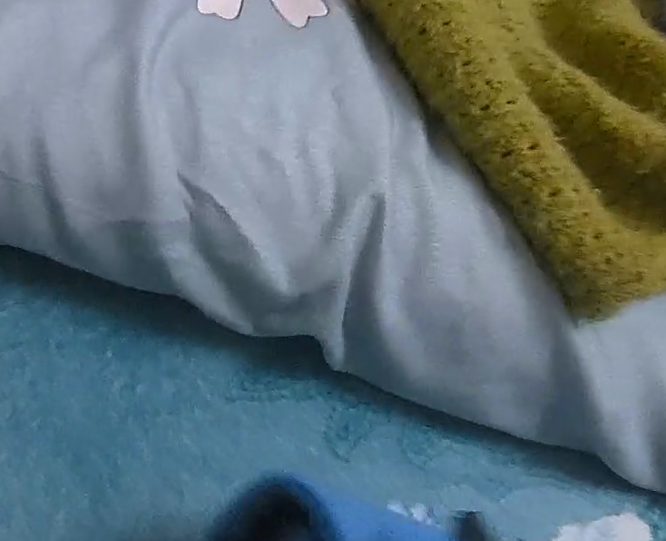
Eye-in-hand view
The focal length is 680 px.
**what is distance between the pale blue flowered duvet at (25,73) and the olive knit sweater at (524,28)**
191 millimetres

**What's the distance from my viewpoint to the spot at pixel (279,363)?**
247 millimetres

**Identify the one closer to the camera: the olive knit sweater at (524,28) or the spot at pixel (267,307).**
the spot at pixel (267,307)

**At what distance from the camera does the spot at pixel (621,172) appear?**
229 millimetres

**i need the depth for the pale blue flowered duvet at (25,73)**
178 millimetres

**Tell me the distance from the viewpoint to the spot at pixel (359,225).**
211 millimetres

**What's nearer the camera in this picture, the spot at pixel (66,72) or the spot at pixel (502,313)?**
the spot at pixel (66,72)

